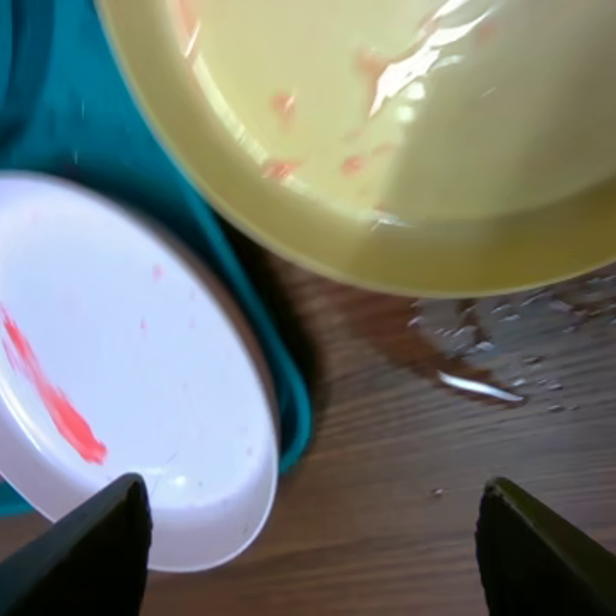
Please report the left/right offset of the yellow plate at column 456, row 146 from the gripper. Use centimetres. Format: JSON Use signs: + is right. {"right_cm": 4.1}
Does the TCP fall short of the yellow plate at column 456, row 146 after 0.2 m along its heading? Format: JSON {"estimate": false}
